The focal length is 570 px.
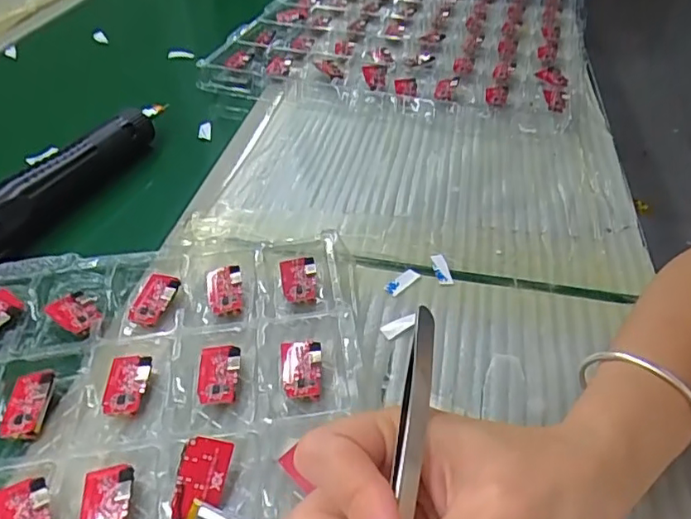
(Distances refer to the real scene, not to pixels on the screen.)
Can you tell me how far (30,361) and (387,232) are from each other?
0.755 feet

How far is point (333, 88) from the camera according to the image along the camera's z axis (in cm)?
55.8

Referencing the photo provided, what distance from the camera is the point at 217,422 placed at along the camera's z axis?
11.80 inches

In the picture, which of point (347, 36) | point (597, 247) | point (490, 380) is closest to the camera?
point (490, 380)

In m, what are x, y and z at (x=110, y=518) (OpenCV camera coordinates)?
(-0.101, 0.112, 0.256)

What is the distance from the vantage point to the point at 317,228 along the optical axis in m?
0.414

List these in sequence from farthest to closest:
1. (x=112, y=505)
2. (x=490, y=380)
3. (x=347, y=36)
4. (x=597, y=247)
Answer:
(x=347, y=36)
(x=597, y=247)
(x=490, y=380)
(x=112, y=505)

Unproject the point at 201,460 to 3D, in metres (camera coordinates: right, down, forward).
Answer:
(-0.065, 0.092, 0.268)

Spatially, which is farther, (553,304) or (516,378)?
(553,304)

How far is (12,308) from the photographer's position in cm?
35.4

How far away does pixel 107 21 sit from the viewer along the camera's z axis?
673 mm

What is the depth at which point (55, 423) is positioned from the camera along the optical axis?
30.5cm

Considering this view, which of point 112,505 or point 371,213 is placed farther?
point 371,213

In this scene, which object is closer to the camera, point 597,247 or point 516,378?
point 516,378

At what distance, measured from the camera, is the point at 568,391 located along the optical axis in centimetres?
30.5

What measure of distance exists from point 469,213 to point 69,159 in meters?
0.299

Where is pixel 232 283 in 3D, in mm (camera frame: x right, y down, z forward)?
(-68, 15, 355)

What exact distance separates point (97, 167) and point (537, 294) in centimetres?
39.6

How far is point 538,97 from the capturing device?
54.6 centimetres

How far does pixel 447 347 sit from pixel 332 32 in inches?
18.35

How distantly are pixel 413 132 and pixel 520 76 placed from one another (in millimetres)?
157

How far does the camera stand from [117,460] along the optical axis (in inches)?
10.87

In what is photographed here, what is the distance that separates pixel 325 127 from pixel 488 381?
0.309 m
